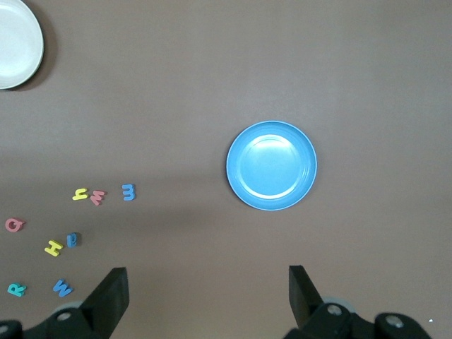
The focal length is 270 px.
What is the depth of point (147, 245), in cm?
63.7
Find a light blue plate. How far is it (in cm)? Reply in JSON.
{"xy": [272, 165], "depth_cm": 61.1}
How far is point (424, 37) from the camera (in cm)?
58.3
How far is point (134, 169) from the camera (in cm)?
61.7
